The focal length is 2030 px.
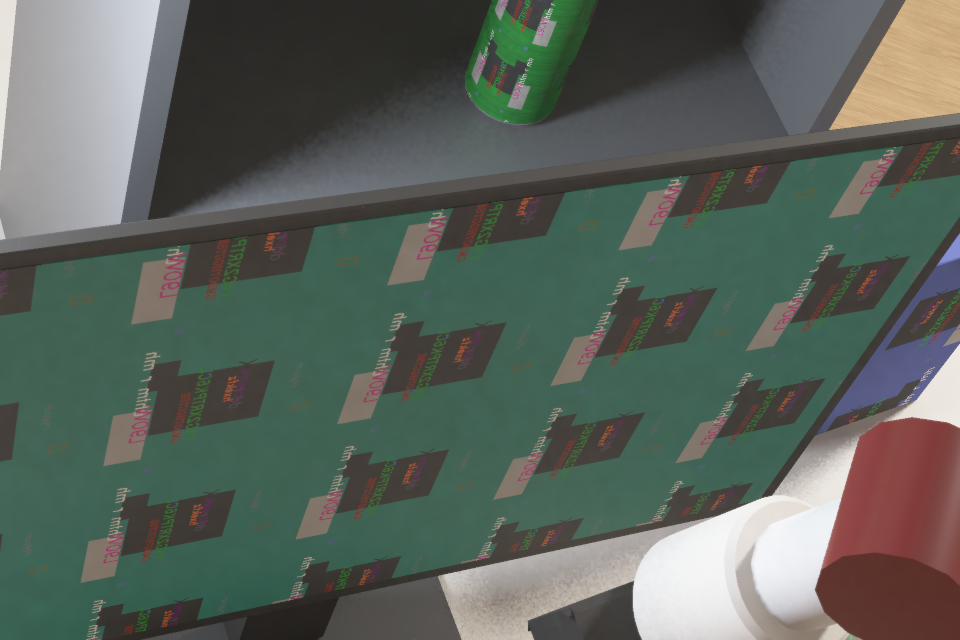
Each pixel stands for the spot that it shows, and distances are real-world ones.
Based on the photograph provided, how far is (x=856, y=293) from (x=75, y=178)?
1.373 ft

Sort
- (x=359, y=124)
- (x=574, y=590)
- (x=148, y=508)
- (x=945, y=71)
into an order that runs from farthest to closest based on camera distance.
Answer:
(x=945, y=71) → (x=574, y=590) → (x=359, y=124) → (x=148, y=508)

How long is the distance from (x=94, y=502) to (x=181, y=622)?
0.16m

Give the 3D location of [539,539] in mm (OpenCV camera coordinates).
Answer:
(34, 126, 1163)

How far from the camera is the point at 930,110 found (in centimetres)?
295.8

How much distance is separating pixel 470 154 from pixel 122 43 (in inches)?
8.77

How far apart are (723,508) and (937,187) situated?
12.32 inches

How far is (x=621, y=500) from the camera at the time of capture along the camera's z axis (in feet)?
3.80

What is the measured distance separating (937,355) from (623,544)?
0.26m

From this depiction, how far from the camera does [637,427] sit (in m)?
1.08

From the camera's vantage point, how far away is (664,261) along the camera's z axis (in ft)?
3.09

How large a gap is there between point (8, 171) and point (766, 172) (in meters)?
0.56

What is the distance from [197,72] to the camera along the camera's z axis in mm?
1089

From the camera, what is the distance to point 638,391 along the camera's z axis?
1047 mm

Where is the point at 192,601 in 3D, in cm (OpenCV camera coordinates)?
(-15.1, 14.8, 107.1)

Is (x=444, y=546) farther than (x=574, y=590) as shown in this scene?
No

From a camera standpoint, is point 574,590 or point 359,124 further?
point 574,590

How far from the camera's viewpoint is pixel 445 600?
1.23m

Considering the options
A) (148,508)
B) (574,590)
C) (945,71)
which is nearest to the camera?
(148,508)

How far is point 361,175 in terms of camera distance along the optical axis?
107.6cm

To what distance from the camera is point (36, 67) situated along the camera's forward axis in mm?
1150

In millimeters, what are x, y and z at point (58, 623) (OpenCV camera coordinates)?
(-215, 155, 1037)

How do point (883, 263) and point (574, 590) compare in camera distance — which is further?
point (574, 590)
